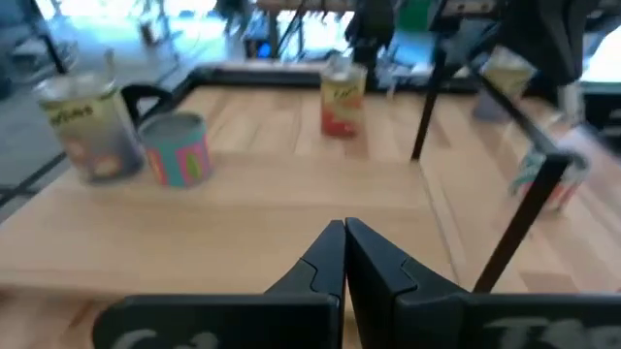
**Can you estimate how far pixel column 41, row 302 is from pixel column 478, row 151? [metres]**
~0.552 m

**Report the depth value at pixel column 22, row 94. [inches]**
~102.8 in

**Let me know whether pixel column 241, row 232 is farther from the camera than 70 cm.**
No

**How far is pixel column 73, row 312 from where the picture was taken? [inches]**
~10.4 in

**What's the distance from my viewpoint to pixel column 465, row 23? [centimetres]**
~28.5 cm

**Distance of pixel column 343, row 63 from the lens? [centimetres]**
~47.6 cm

